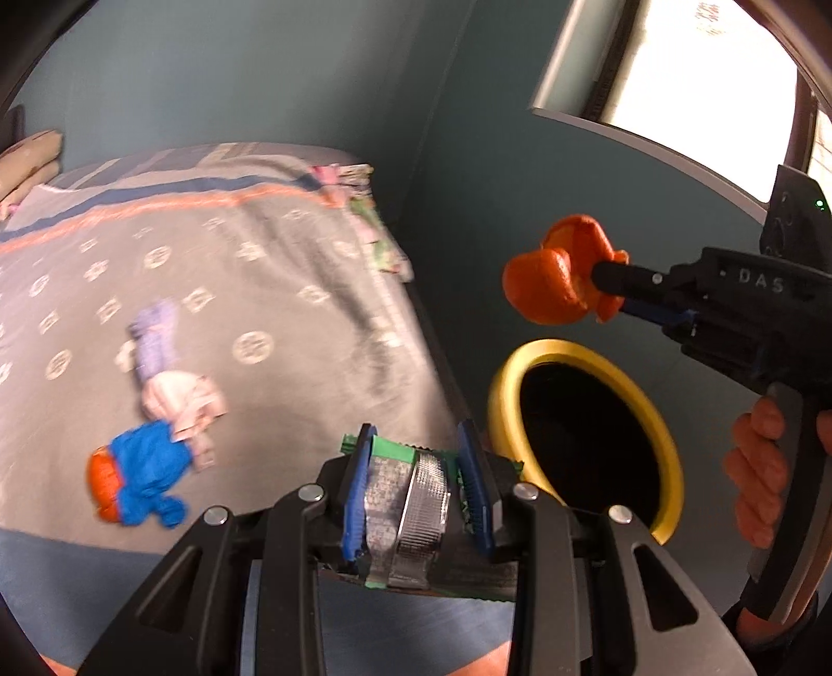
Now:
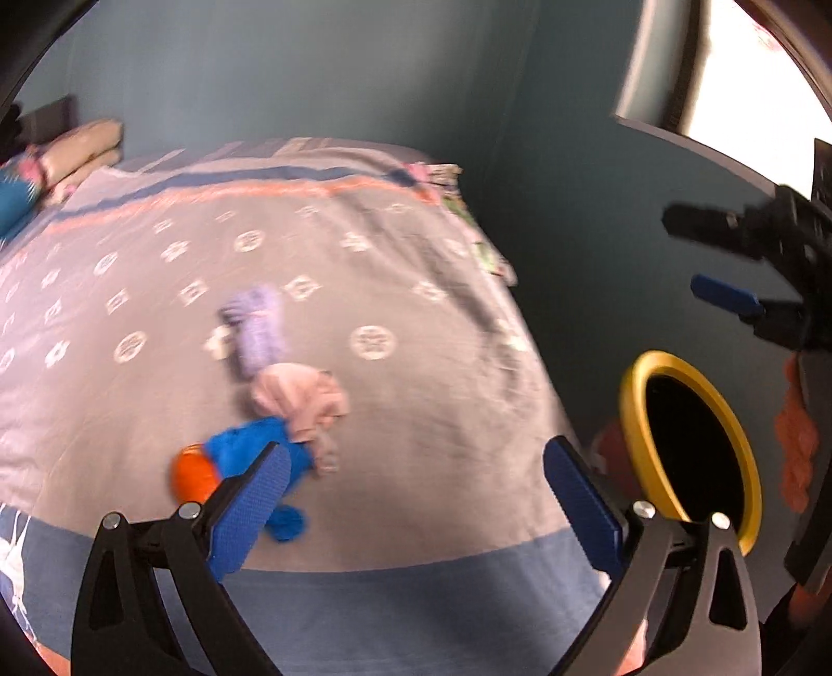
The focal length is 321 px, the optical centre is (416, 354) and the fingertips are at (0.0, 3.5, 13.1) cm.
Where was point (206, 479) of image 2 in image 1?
[109, 476]
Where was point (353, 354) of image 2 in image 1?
[235, 359]
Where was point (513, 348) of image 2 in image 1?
[387, 344]
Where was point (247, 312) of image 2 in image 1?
[145, 327]
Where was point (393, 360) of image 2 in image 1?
[269, 362]
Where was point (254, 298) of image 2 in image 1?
[153, 313]
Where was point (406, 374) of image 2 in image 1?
[279, 375]
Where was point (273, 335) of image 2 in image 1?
[165, 347]
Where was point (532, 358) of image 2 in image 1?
[408, 352]
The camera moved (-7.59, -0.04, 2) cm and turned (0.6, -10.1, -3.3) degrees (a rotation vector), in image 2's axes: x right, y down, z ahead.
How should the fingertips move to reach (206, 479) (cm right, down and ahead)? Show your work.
In image 1: (109, 476)
Lens distortion: too large to triangulate
Depth ≈ 17.0 cm
Right of the camera ≈ -14.2 cm
Down from the camera ≈ 8.5 cm
From the fingertips = (right, down, depth) - fingertips = (-14.2, 8.5, 17.0) - (0.0, 3.5, 13.1) = (-14.2, 5.0, 3.9) cm
Is that point where the fingertips would close? no
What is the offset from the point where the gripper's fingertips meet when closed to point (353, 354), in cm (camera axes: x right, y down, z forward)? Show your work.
In image 1: (235, 359)
Lens distortion: too large to triangulate
Depth ≈ 31.7 cm
Right of the camera = (x - centre x) × depth / focal length = (353 - 416) × 31.7 / 321 = -6.2 cm
Down from the camera = (y - centre y) × depth / focal length = (354 - 354) × 31.7 / 321 = 0.0 cm
From the fingertips = (right, down, depth) - fingertips = (-6.2, 0.0, 31.7) - (0.0, 3.5, 13.1) = (-6.2, -3.5, 18.6) cm
Is that point where the fingertips would close? no
